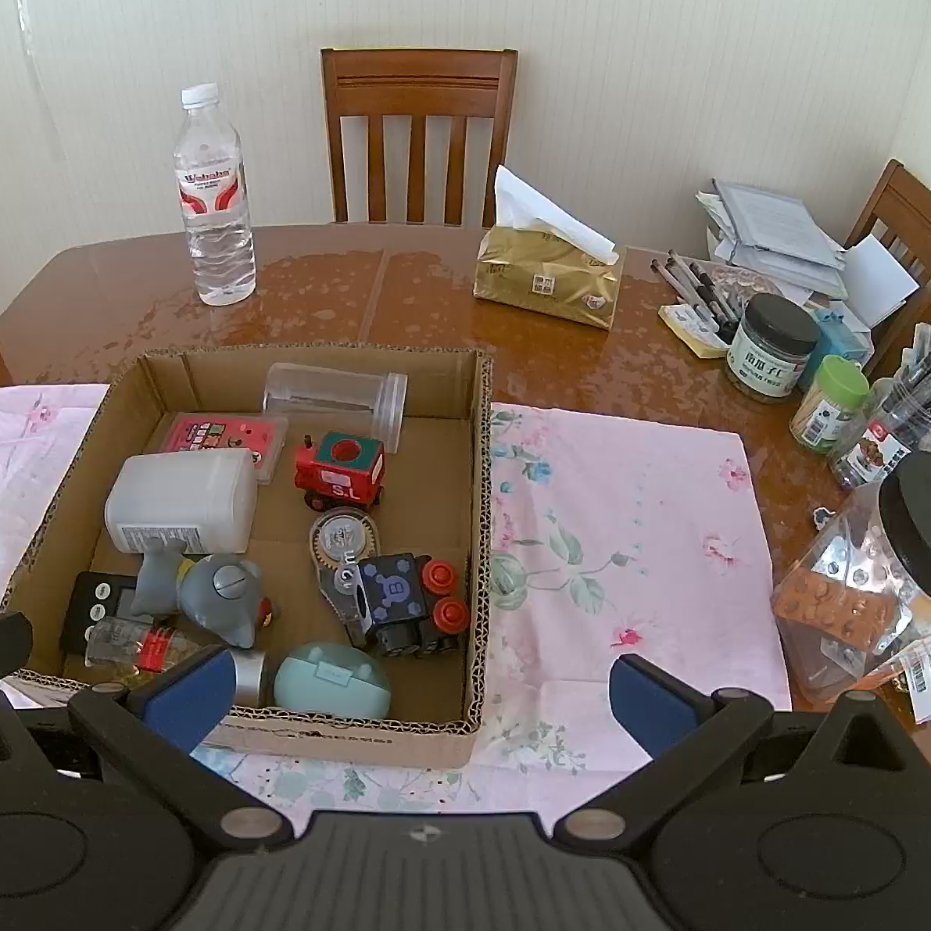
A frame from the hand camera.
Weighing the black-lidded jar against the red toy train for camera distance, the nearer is the black-lidded jar.
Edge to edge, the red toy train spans 0.05 m.
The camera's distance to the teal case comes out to 0.28 m.
